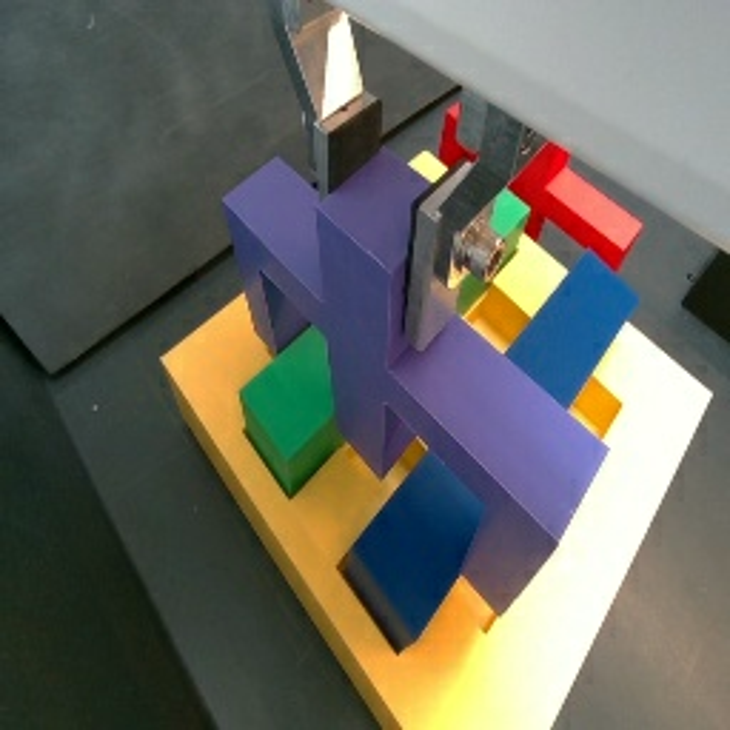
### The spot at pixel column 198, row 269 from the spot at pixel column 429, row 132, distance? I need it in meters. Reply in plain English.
The vector from the spot at pixel column 198, row 269 to the spot at pixel column 429, row 132 has a length of 0.255 meters.

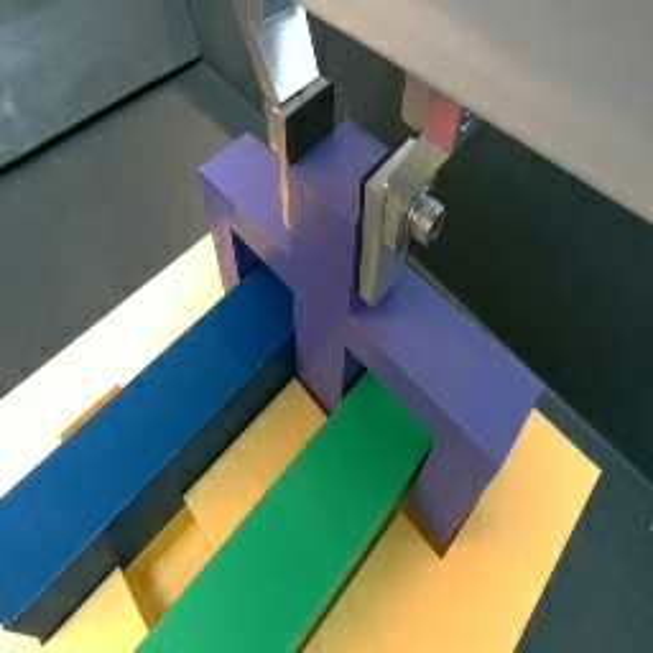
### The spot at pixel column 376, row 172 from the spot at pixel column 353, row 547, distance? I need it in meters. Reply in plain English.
The vector from the spot at pixel column 376, row 172 to the spot at pixel column 353, row 547 has a length of 0.100 meters.

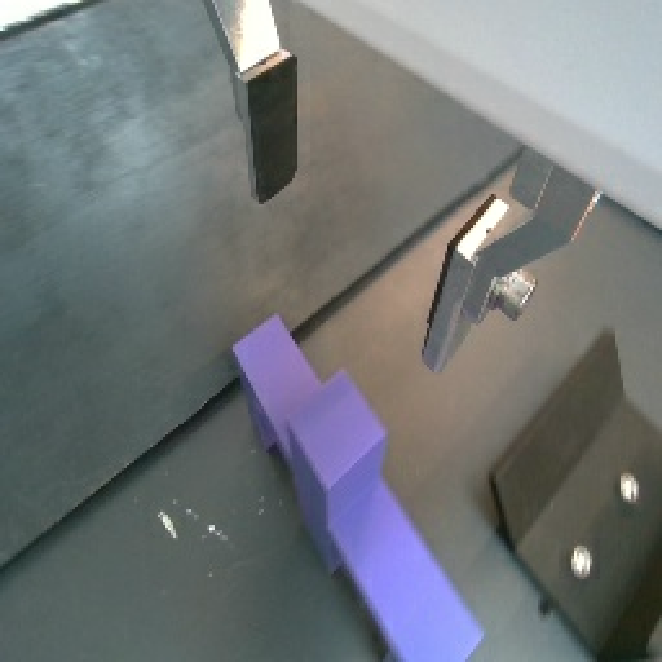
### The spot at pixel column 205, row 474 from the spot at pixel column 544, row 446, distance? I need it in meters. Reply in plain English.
The vector from the spot at pixel column 205, row 474 to the spot at pixel column 544, row 446 has a length of 0.210 meters.

